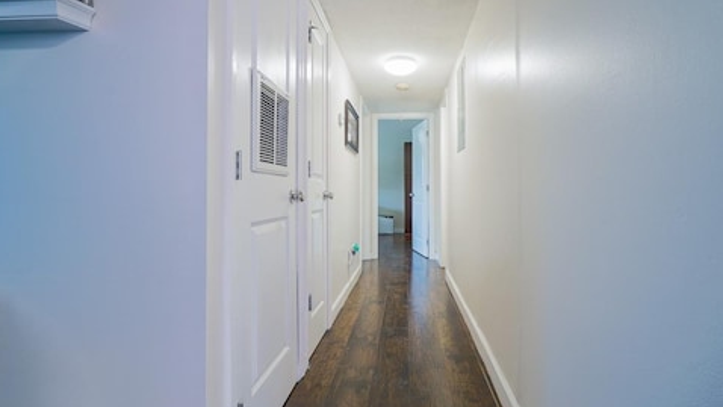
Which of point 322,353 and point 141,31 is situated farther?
point 322,353

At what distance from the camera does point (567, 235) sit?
95 cm

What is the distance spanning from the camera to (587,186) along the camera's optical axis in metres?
0.84

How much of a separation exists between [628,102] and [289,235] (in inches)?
55.6

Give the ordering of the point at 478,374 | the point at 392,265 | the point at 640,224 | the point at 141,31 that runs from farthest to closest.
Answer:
the point at 392,265, the point at 478,374, the point at 141,31, the point at 640,224

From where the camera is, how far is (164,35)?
1064 mm

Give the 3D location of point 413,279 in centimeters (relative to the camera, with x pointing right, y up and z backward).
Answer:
(58, -80, -399)

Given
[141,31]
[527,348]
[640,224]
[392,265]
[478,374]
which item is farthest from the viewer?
[392,265]

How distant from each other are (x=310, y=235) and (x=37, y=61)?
1.35m

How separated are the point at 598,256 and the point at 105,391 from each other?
4.36 feet

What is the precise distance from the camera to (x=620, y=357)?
72 cm

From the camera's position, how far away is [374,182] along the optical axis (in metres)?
5.04

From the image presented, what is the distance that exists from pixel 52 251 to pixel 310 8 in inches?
67.4

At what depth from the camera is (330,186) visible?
2738mm

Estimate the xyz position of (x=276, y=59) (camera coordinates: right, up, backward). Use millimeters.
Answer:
(-344, 598, -1553)

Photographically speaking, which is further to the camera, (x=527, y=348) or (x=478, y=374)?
(x=478, y=374)

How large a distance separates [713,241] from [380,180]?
794 centimetres

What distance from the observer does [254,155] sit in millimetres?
1317

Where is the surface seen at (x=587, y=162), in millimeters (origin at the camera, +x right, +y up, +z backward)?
(544, 98, -837)

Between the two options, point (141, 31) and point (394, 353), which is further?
point (394, 353)

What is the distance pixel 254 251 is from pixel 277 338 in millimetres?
454

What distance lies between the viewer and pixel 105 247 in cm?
110

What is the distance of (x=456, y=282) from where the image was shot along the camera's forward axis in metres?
3.31
